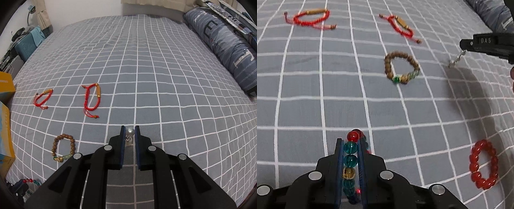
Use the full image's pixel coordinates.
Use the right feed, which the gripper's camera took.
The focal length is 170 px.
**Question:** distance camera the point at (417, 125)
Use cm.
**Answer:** 20.3

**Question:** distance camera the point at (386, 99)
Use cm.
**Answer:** 20.6

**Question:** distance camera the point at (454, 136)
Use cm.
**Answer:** 21.6

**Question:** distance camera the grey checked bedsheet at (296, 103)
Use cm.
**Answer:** 16.2

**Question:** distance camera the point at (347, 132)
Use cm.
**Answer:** 16.9

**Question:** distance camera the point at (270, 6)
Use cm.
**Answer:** 24.7

